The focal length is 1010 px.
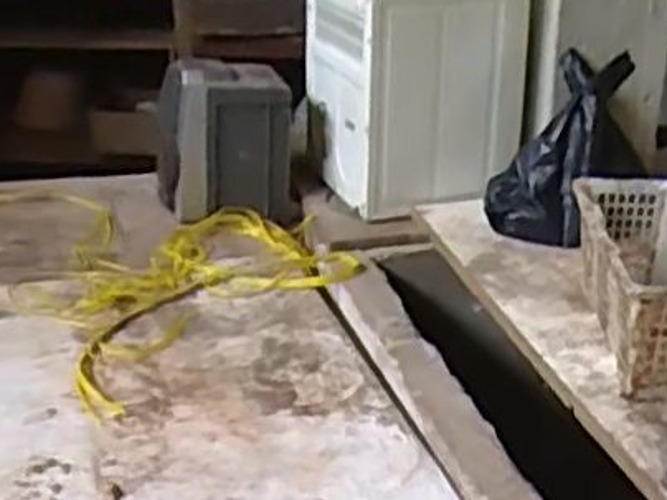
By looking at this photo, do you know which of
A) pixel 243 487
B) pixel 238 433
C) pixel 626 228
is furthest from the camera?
pixel 626 228

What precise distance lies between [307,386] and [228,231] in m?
0.49

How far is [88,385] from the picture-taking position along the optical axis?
4.254ft

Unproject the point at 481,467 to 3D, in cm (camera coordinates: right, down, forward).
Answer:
(16.7, 24.5, 113.3)

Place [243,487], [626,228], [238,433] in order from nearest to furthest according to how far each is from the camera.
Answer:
[243,487], [238,433], [626,228]

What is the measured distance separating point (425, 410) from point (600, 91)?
641 mm

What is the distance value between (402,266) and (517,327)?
33.3 centimetres

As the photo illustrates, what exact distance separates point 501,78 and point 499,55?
0.04 metres

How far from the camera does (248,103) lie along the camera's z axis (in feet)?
5.81

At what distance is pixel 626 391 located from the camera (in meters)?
1.21

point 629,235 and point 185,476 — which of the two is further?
point 629,235

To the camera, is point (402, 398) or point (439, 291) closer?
point (402, 398)

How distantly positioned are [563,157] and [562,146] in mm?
19

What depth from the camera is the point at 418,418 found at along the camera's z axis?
1.25 m

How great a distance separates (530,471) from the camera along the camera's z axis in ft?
3.80

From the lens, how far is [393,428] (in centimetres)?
123.2

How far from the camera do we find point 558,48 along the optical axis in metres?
1.70

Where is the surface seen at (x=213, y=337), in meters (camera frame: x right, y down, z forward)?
(-0.163, 0.120, 1.412)

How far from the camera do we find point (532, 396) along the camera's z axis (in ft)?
4.07

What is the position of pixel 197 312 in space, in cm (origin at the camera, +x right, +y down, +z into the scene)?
(-19.4, 9.0, 147.4)

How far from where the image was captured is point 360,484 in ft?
3.69

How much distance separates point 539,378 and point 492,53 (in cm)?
65.1

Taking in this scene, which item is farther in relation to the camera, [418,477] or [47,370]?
[47,370]
